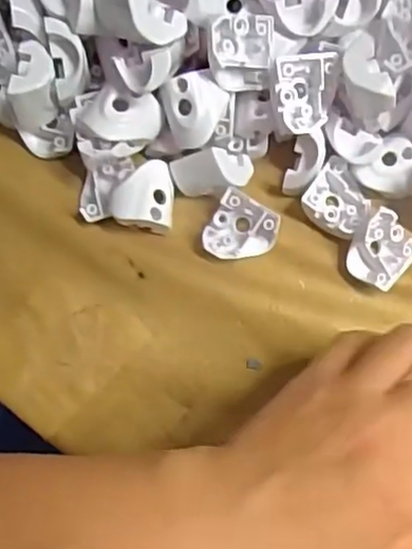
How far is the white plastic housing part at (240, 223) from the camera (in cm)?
32.1
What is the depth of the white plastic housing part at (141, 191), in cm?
31.9
